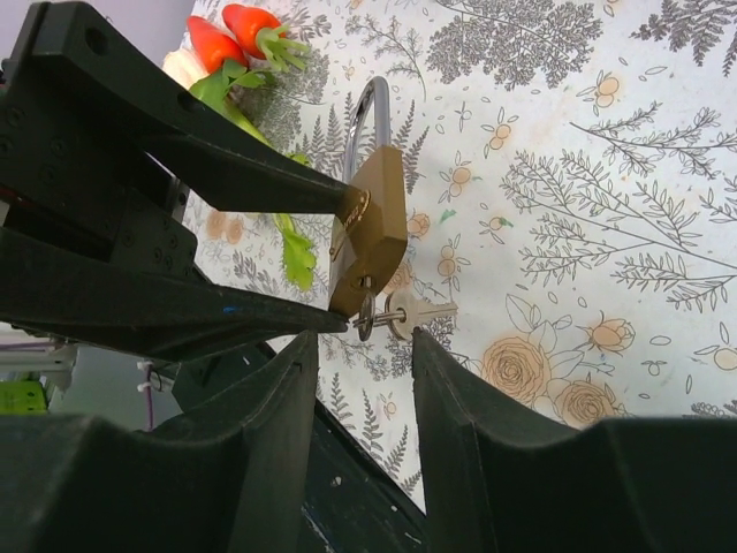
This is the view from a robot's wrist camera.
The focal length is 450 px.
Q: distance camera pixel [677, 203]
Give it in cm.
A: 21.5 centimetres.
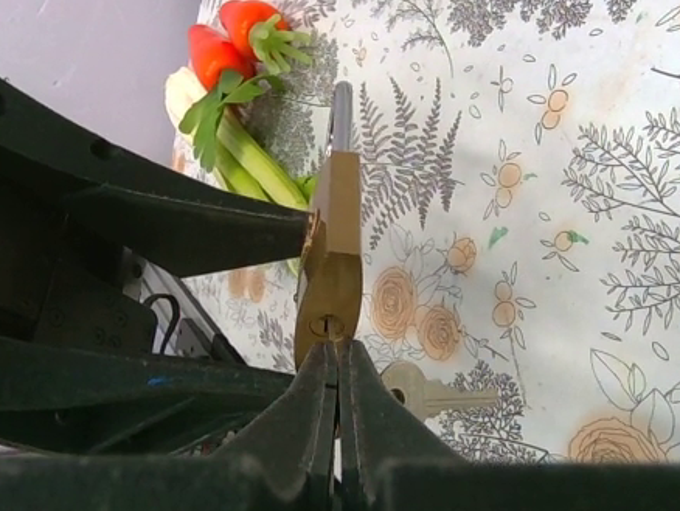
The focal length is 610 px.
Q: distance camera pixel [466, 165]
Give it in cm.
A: 29.3 centimetres.
